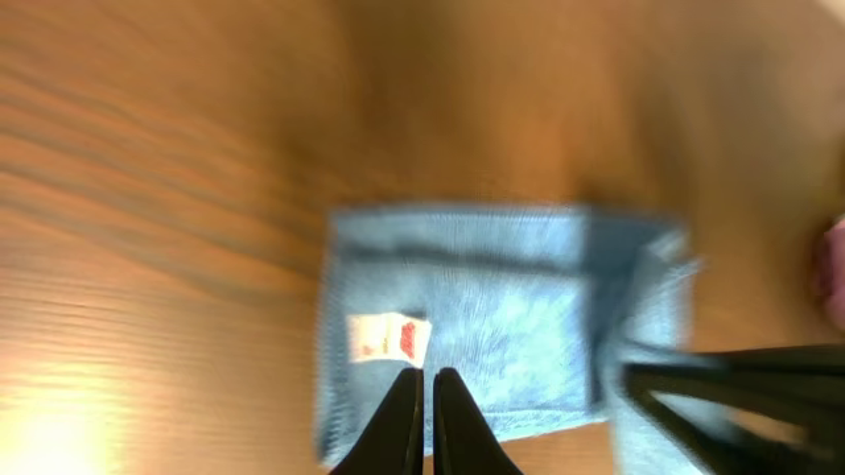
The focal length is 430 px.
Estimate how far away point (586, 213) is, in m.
0.25
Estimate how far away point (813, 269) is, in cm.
35.8
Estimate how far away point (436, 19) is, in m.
0.21
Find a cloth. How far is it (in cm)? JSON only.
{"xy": [547, 288], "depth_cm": 22.2}
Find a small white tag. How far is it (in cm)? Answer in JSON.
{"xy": [388, 335], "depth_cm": 18.6}
